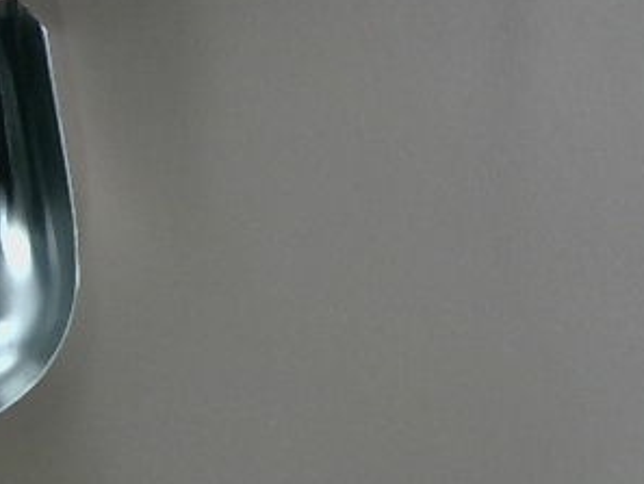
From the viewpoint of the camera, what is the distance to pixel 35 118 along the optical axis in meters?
0.33

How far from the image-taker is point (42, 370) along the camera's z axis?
330 mm

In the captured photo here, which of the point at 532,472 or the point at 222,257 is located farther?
the point at 532,472

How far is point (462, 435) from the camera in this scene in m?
0.39

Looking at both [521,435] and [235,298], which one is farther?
[521,435]

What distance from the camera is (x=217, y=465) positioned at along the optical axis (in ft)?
1.26

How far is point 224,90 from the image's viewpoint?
0.36 m

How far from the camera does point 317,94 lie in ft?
1.19

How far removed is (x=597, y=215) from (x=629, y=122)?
0.121 ft

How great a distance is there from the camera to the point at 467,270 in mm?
381

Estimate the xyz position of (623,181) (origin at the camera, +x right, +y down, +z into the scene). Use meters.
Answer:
(0.114, -0.023, 0.381)

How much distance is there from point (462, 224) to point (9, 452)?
0.620 feet

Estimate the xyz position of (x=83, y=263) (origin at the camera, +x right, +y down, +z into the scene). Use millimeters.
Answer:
(-87, 8, 364)

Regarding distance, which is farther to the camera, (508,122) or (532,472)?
(532,472)

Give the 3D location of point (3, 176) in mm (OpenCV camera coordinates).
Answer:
(-106, -22, 332)

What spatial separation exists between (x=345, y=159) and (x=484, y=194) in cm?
5.4

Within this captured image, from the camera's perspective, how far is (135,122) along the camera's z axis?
356mm

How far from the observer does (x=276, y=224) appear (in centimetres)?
36.9

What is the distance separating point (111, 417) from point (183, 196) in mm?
88

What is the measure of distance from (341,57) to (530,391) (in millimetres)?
148

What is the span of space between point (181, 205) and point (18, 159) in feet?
0.20
